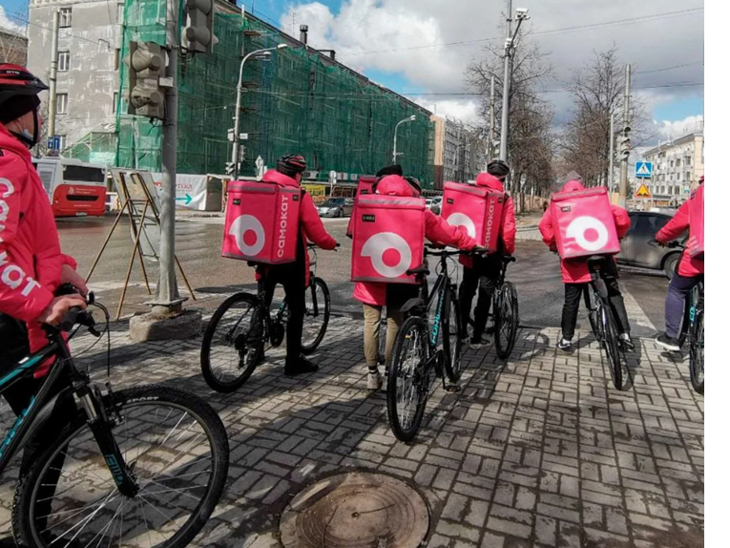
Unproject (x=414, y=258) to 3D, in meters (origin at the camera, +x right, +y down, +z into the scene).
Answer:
(0.34, -0.11, 4.34)

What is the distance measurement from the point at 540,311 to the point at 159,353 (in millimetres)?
5604

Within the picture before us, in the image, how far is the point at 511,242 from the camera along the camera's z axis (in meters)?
6.29

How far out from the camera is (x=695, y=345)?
536cm

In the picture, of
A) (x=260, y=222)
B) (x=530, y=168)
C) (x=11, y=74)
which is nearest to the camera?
(x=11, y=74)

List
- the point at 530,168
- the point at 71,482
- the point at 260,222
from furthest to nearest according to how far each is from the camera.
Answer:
the point at 530,168 → the point at 260,222 → the point at 71,482

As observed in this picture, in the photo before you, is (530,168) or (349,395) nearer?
(349,395)

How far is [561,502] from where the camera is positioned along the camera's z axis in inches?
129

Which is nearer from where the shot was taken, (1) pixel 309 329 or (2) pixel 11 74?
(2) pixel 11 74

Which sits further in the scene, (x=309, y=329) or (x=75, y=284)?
(x=309, y=329)

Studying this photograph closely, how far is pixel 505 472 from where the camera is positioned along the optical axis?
361 cm

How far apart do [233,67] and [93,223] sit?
69.3ft

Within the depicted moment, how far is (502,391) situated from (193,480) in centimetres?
302

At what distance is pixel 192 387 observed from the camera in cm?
485

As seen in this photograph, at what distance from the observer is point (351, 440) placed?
395 cm

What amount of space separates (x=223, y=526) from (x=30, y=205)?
5.49 ft

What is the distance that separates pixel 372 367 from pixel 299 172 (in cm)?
169

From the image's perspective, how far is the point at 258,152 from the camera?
45.8m

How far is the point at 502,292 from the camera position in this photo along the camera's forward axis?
6342 mm

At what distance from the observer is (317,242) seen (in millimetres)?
5098

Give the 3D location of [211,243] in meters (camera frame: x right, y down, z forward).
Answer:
(-4.67, -0.91, 18.74)

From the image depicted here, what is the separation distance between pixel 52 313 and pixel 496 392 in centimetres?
374

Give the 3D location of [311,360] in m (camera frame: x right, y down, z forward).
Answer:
(-0.50, 0.81, 5.86)
